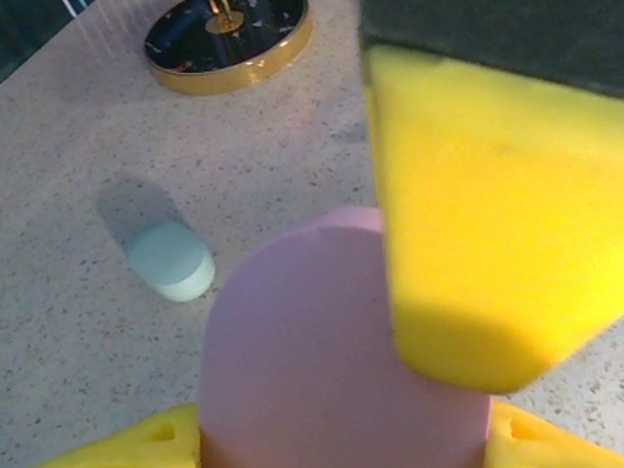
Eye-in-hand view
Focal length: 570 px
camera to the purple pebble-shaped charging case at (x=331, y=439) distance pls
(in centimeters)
~7.2 centimeters
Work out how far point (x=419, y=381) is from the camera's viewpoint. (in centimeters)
~7.0 centimeters
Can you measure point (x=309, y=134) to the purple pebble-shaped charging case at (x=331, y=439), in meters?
~0.363 meters
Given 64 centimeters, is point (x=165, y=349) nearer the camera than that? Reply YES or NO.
YES
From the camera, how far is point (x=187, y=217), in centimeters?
~39.6 centimeters
